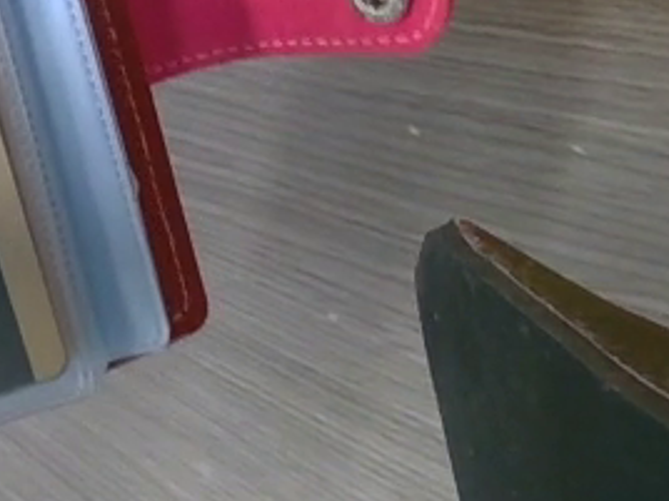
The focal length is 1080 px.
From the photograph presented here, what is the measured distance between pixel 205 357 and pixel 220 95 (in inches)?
3.07

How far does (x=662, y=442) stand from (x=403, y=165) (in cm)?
19.5

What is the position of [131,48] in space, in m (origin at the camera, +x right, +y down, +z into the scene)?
(-0.029, -0.029, 0.149)

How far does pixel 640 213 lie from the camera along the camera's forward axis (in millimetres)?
242

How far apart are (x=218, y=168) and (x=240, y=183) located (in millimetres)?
11

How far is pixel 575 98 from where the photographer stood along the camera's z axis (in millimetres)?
253

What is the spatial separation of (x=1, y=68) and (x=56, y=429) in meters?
0.24

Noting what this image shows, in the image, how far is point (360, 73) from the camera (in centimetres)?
29.2

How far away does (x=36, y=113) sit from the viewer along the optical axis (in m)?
0.14

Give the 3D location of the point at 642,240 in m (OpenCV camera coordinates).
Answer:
(0.063, -0.003, 0.241)

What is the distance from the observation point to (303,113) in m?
0.30

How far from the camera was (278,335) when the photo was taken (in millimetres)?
302

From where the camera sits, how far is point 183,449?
0.32 metres

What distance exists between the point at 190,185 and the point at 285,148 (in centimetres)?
3.9

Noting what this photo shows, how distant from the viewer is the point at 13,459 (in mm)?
373

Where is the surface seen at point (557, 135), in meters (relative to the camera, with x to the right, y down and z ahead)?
(0.049, -0.027, 0.255)

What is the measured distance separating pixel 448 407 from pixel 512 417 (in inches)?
0.93

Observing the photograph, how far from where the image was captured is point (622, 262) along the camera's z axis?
0.800 feet
